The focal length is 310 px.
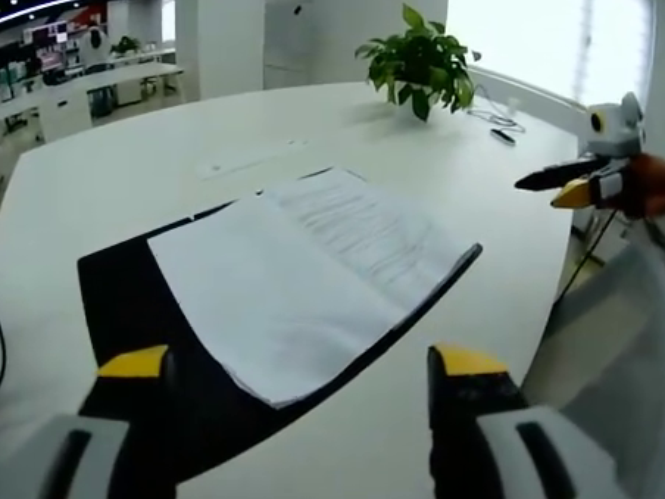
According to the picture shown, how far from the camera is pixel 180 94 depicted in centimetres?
262.9

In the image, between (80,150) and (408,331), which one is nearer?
(408,331)

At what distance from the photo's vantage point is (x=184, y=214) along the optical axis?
431 millimetres

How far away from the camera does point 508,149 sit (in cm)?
85.2

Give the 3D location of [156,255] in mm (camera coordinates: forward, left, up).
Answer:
(353, 224, -13)

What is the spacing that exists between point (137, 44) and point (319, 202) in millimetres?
5675

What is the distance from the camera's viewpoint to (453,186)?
0.59 metres

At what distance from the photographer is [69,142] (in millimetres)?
643

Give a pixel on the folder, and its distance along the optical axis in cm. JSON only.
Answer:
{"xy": [144, 298], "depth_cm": 30.0}

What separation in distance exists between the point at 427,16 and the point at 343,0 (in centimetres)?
93.6

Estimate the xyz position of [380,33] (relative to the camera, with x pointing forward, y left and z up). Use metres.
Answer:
(2.317, -0.494, 1.949)

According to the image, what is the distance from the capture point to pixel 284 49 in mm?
3009

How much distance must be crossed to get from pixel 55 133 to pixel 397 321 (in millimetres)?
2383

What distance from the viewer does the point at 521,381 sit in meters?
0.26

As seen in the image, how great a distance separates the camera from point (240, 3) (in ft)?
6.94

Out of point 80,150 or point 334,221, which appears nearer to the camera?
point 334,221

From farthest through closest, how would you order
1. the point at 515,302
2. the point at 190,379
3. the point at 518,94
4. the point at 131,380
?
the point at 518,94 > the point at 515,302 > the point at 190,379 > the point at 131,380

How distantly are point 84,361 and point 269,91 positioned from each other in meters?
1.19
